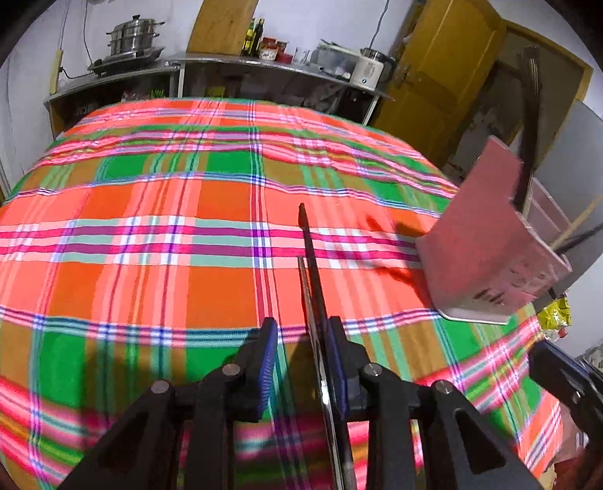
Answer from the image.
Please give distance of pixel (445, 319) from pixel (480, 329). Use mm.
56
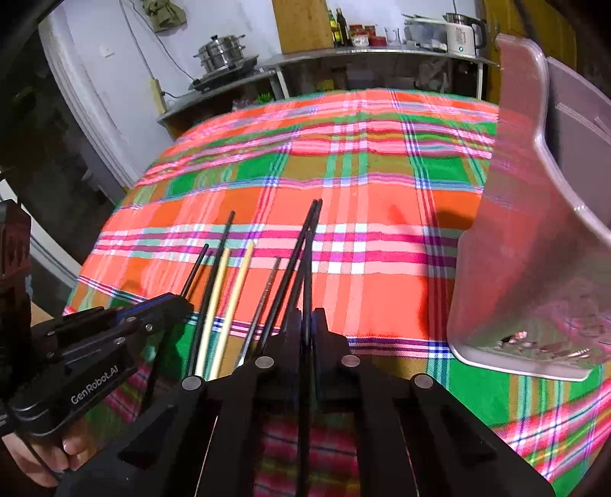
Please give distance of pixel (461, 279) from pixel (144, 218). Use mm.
343
